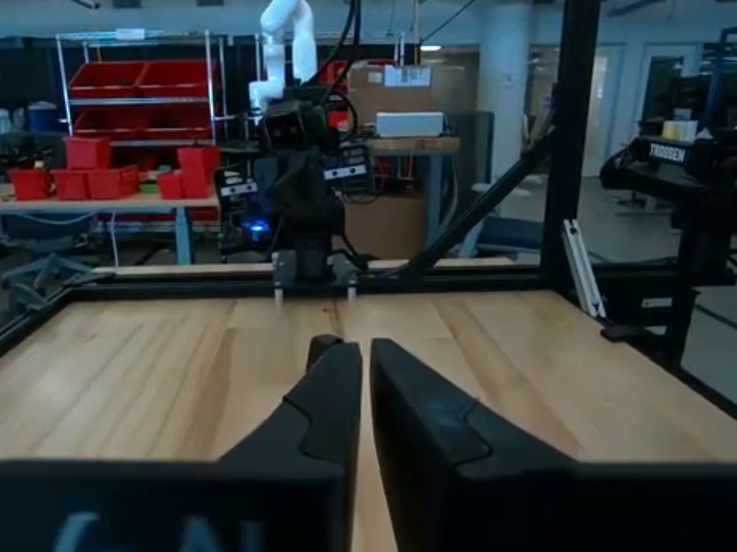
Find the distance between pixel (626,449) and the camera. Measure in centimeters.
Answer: approx. 42.3 centimeters
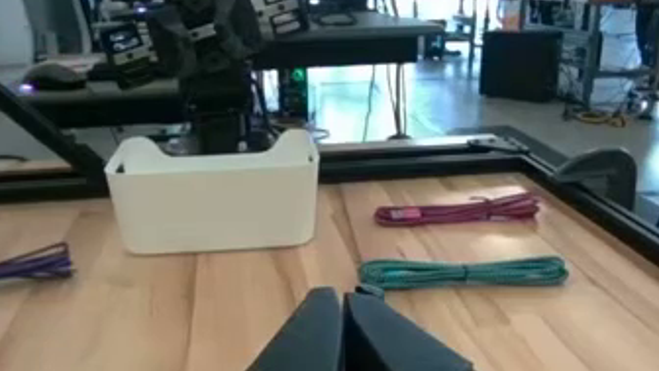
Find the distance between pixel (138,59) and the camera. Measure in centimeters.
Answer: approx. 56.0 centimeters
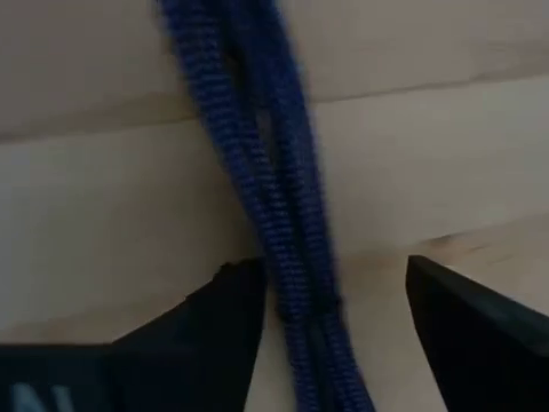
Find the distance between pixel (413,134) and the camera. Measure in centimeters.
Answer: approx. 11.0 centimeters
